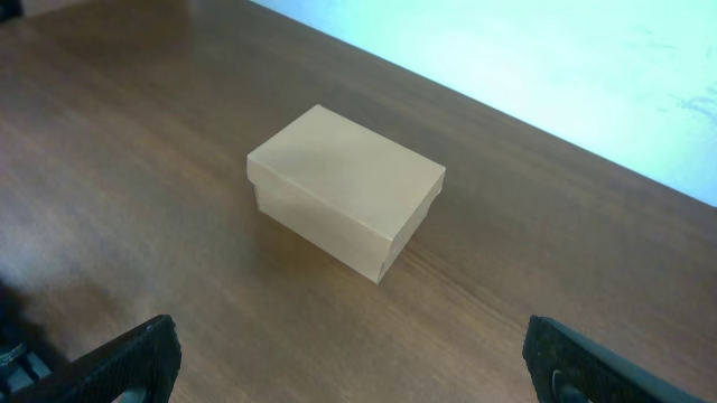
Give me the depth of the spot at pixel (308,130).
18.3 inches
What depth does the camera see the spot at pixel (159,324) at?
3.4 inches
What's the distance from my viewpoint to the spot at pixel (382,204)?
15.6 inches
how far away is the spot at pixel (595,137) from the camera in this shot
25.2 inches
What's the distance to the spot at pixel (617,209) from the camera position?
22.5 inches
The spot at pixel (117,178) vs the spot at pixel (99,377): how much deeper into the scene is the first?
17.6 inches
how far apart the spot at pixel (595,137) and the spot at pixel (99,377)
29.9 inches
